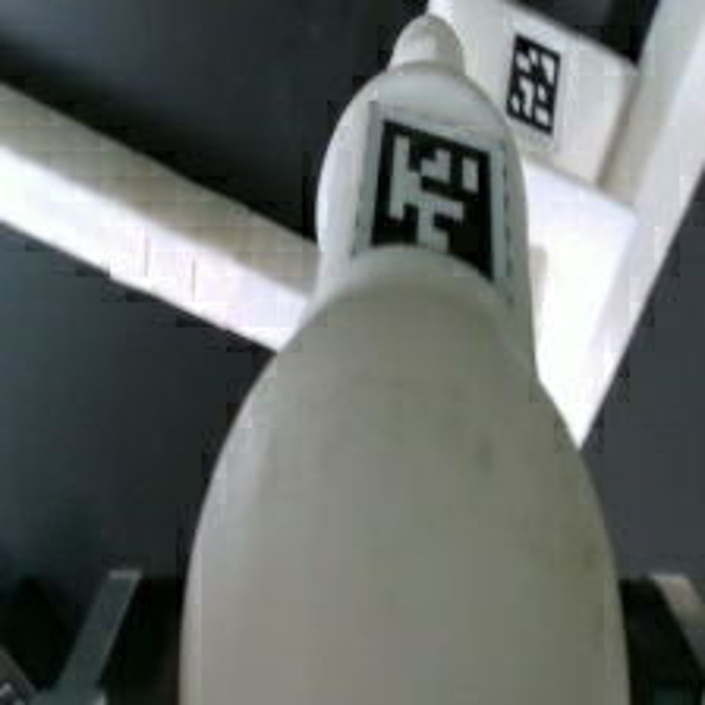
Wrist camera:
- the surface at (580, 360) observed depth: 18 centimetres.
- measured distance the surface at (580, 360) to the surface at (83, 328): 24 centimetres.
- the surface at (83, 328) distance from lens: 26 centimetres.
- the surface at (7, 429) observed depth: 29 centimetres.
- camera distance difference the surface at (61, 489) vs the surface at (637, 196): 10 centimetres.
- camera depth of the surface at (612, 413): 27 centimetres.
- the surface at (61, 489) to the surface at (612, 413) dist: 32 centimetres.
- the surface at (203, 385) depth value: 27 centimetres.
